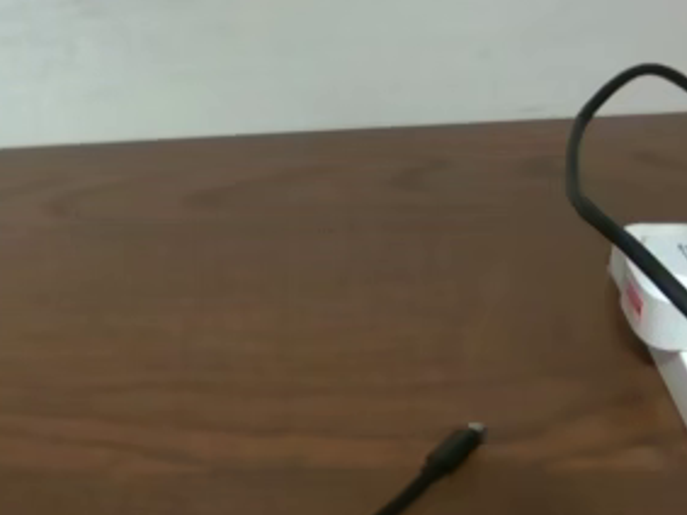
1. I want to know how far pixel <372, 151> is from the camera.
56.9cm.
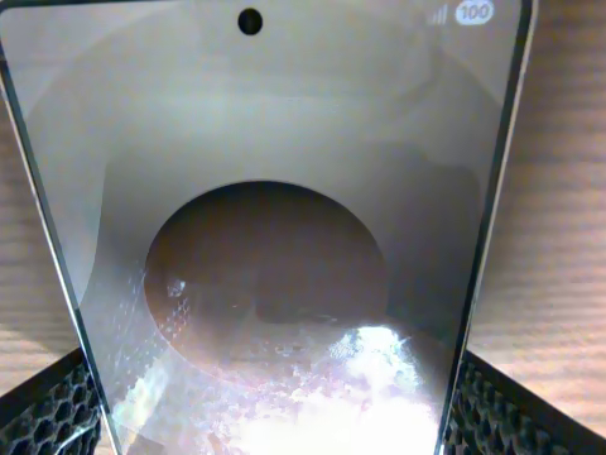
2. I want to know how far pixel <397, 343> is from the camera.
7.9cm.
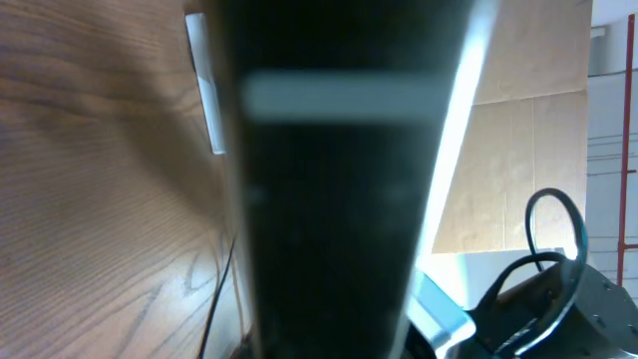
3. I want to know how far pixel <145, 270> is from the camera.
33.9cm.
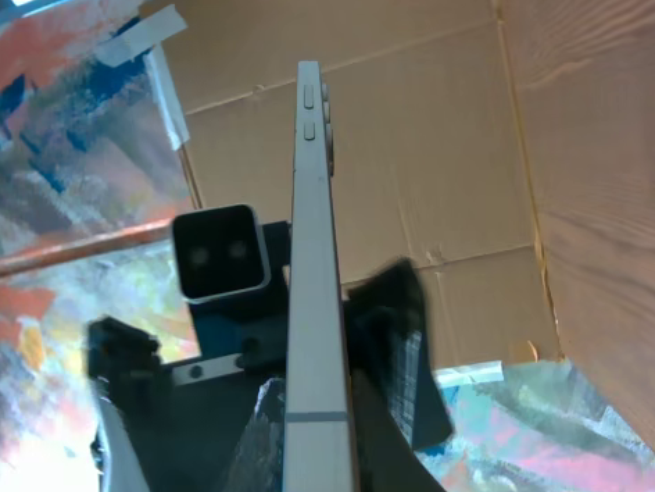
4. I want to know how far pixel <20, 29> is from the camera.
87.7cm.
